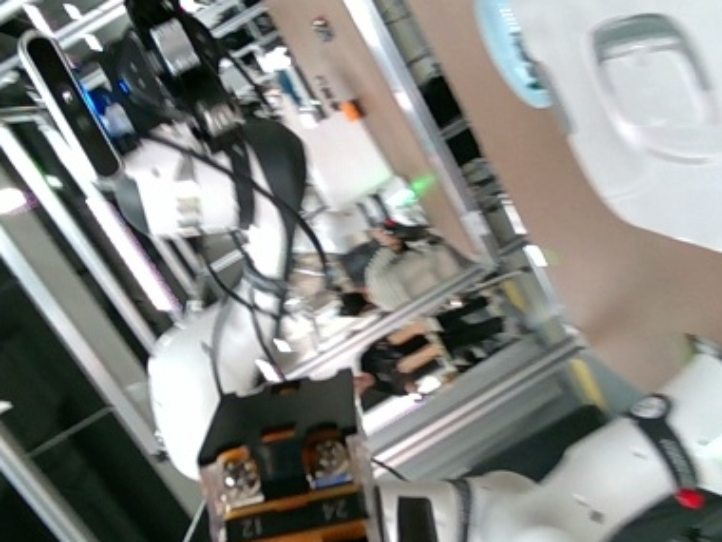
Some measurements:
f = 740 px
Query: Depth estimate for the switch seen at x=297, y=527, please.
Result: ~12.4 centimetres
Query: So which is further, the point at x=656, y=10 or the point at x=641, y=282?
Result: the point at x=641, y=282
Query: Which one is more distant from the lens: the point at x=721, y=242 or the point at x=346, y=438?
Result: the point at x=721, y=242
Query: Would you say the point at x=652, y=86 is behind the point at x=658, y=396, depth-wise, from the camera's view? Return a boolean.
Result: false
